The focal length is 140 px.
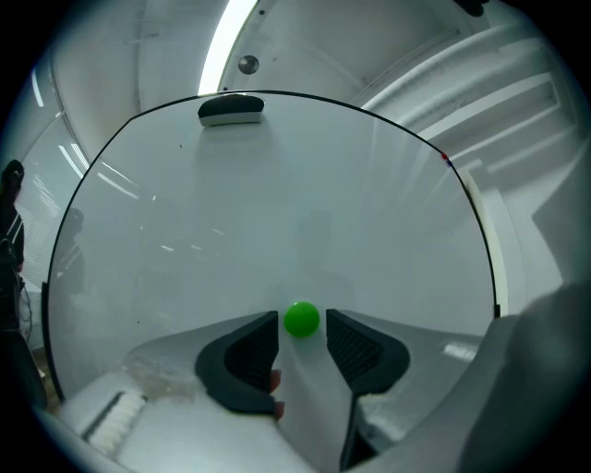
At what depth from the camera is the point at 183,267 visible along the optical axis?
0.343ft

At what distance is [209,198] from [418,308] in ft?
0.883

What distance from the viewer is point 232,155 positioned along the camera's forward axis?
6.10 inches

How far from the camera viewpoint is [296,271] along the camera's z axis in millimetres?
120

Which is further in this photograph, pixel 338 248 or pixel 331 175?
pixel 331 175

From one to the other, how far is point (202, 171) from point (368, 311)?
0.789 feet

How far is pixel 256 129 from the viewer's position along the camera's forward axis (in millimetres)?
180

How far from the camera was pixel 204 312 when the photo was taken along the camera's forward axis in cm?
9.6

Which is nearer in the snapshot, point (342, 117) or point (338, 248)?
point (338, 248)

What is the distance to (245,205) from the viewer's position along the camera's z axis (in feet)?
0.439

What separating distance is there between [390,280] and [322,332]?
89mm

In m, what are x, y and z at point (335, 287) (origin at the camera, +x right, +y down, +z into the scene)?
(0.034, 0.045, 0.120)

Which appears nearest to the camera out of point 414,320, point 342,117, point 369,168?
point 414,320

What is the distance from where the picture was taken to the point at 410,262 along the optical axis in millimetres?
142

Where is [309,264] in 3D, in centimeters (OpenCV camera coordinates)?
(1.1, 2.4, 12.4)

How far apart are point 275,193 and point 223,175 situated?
6.7 centimetres

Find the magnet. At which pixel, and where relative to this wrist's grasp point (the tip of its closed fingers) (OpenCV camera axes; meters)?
(303, 320), offset (-0.004, 0.013, -0.008)

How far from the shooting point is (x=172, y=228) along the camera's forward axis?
11.4 cm
